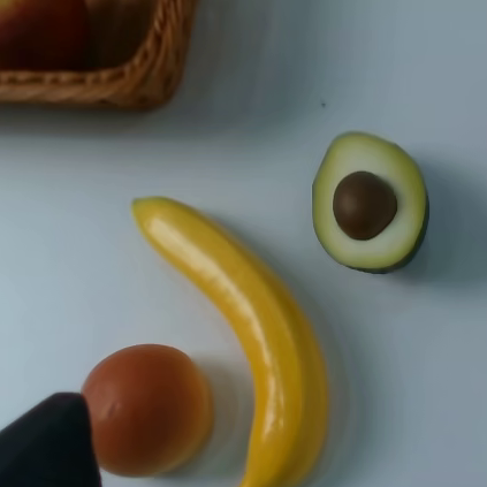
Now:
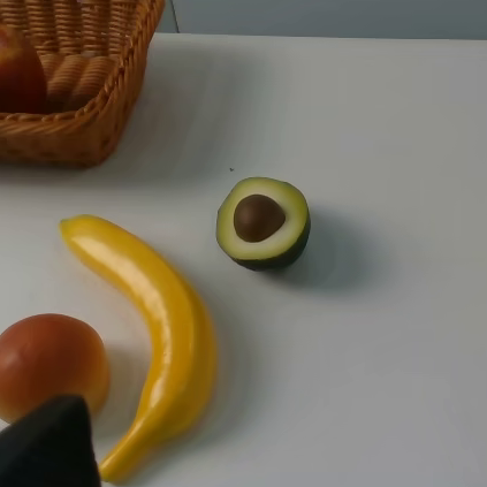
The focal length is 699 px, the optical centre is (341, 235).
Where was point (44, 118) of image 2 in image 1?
[89, 77]
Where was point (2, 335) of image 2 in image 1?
[86, 390]
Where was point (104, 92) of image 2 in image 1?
[155, 31]
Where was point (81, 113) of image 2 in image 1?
[132, 68]
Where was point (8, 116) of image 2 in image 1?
[48, 77]
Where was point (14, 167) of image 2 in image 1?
[67, 112]
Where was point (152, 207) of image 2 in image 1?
[233, 166]
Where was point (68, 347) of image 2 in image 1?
[160, 403]
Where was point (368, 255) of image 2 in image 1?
out of view
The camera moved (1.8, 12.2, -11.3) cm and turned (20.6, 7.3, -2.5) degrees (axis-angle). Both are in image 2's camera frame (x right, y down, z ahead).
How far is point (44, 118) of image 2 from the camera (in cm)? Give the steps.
Match in image 1: (89, 77)
Lens distortion: small
With the camera's turn undone = (89, 77) rotated by (-20.6, -7.3, 2.5) degrees = (-10, 317)
Disparity in y = 317 - 118 = 199 px
Pixels from centre = 317 - 235 = 82 px
Depth = (focal length · move down - pixels from centre · move ahead) / disparity = (699 · 12.2 - 82 · (-11.3)) / 199 = (8527.8 - (-926.6)) / 199 = 9454.4 / 199 = 47.5 cm
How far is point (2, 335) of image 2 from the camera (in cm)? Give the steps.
Match in image 1: (86, 390)
Lens distortion: too large to triangulate
Depth ≈ 38.2 cm
